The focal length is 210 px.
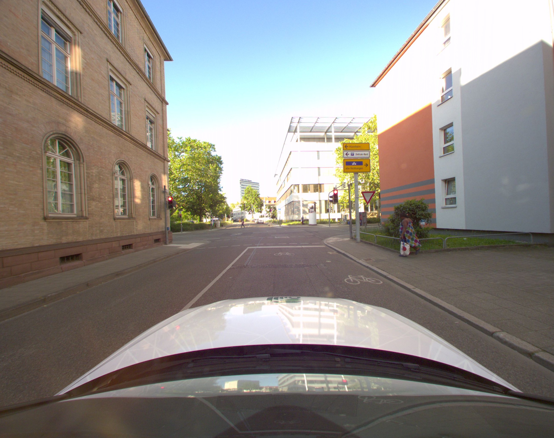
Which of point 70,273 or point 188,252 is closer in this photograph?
point 70,273

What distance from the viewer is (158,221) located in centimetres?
1349

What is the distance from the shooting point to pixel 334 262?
717cm

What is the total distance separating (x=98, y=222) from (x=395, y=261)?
447 inches

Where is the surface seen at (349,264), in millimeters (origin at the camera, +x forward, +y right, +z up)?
(6977, 2296, -1548)

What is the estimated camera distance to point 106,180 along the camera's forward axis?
8.99 m

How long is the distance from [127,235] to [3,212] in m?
5.19

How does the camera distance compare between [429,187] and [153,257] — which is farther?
[429,187]

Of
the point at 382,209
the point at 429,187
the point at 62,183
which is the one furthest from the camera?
the point at 382,209

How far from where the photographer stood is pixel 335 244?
36.7 ft

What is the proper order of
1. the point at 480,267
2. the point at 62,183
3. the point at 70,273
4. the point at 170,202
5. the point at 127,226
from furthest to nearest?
the point at 170,202 → the point at 127,226 → the point at 62,183 → the point at 70,273 → the point at 480,267

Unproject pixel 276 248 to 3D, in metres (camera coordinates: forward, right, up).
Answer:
(10.47, -0.24, -1.55)

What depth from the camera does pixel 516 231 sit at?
27.1ft

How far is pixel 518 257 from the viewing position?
600cm

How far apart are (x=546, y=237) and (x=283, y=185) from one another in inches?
2381

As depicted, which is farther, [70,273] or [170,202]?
[170,202]

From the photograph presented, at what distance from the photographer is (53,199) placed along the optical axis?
276 inches

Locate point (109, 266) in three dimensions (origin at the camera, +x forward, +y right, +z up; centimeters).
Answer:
(744, -615, -173)

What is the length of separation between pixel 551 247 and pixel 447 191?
15.7 feet

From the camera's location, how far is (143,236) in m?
11.5

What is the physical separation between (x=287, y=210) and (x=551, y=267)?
53.9m

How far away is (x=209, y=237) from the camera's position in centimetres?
2014

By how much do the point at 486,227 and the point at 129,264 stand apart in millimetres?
15087
